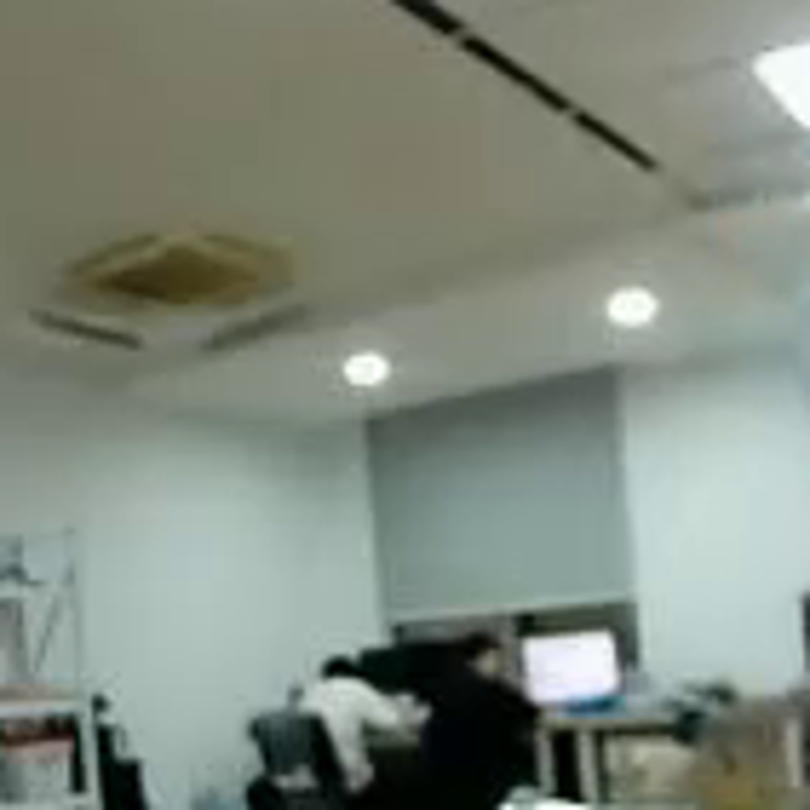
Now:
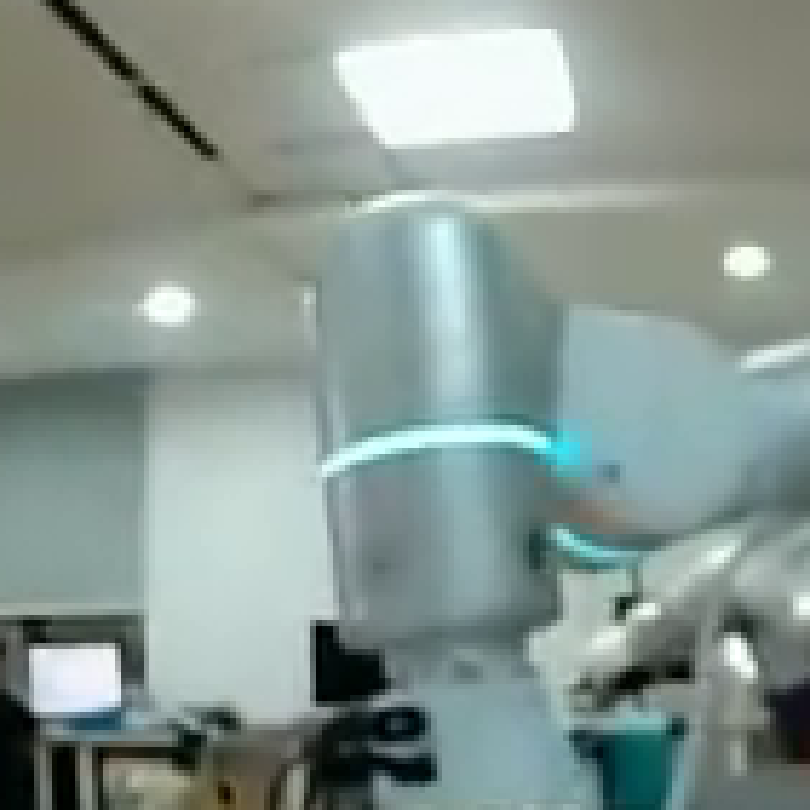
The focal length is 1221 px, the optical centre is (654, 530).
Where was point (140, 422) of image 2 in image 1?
[613, 417]
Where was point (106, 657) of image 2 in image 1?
[600, 644]
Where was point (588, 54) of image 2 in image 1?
out of view
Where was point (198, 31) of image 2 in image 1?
[618, 58]
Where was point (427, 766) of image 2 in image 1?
out of view
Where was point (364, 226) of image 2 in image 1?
out of view
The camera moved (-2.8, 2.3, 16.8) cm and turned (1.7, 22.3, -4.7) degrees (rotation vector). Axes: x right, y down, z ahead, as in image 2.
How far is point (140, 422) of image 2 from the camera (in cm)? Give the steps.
In image 1: (613, 417)
Lens distortion: too large to triangulate
Depth ~ 482.6 cm
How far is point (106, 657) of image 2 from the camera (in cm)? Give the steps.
In image 1: (600, 644)
Lens distortion: too large to triangulate
Depth ~ 460.5 cm
